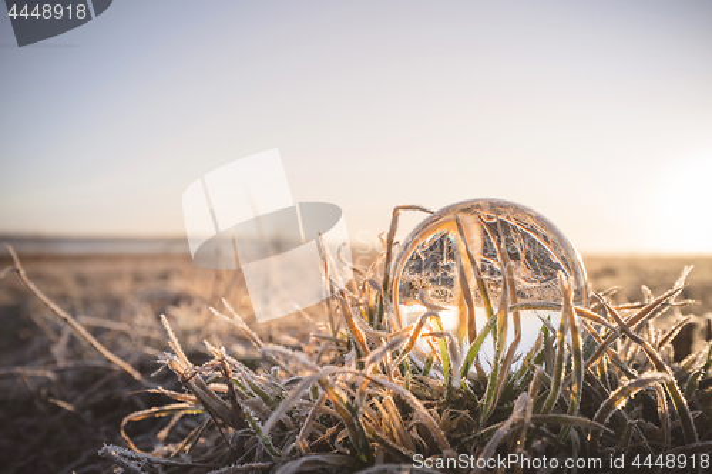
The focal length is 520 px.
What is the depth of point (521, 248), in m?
0.225
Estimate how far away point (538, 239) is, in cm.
22.7
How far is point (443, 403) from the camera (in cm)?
20.2
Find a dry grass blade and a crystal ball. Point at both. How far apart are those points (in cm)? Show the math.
Dry grass blade: pixel (668, 382), depth ≈ 18.5 cm
Crystal ball: pixel (489, 255), depth ≈ 22.3 cm
Offset across the image ≈ 7.0 cm
Depth offset = 22.3 - 18.5 = 3.8 cm
Distance = sqrt(offset across the image^2 + depth offset^2) = sqrt(7.0^2 + 3.8^2) = 8.0 cm
